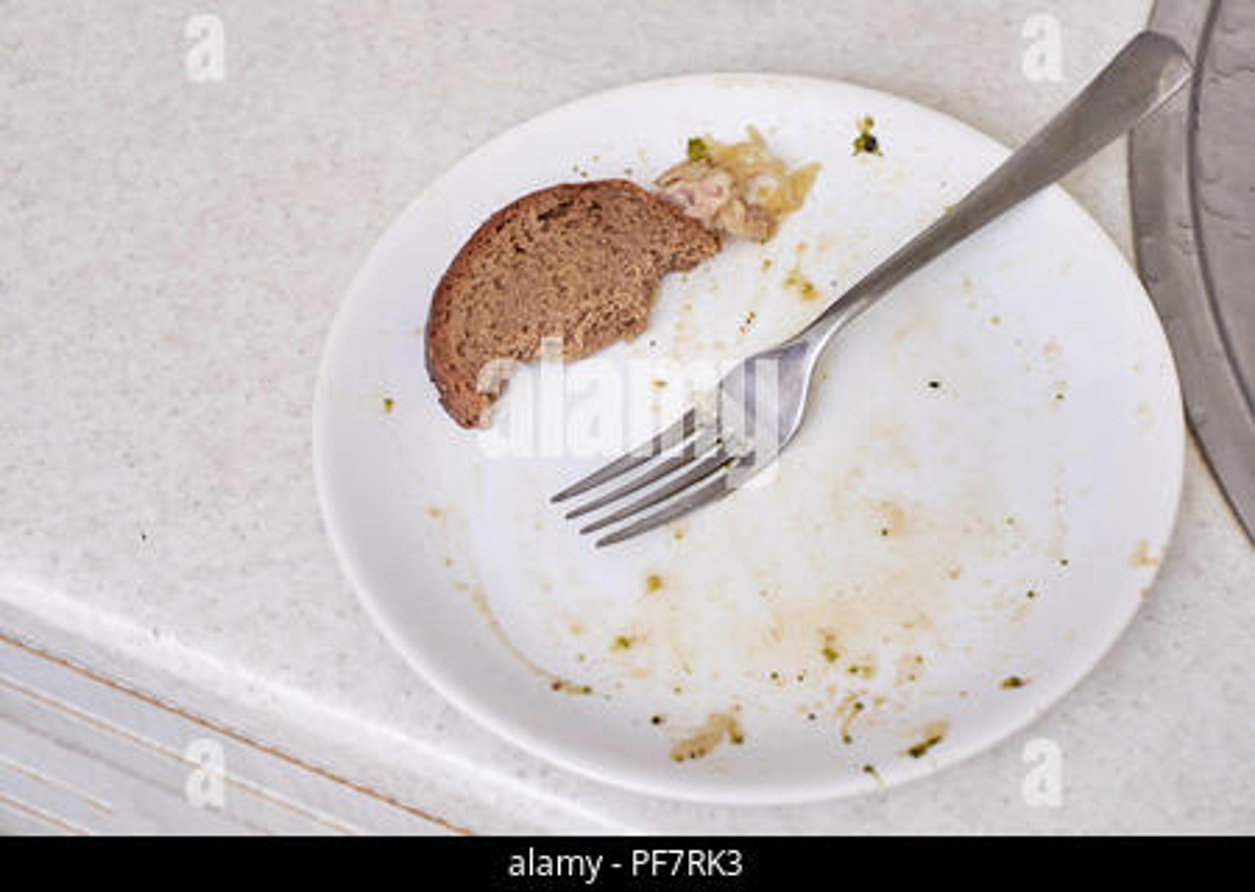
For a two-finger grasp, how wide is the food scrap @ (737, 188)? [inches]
1.1 in
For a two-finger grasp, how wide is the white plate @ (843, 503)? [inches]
8.4 in
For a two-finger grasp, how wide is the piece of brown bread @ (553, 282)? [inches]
1.7 in
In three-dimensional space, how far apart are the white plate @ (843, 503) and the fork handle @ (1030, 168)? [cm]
9.6 cm
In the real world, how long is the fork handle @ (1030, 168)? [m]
0.122 m
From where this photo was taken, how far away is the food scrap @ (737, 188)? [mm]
488 mm
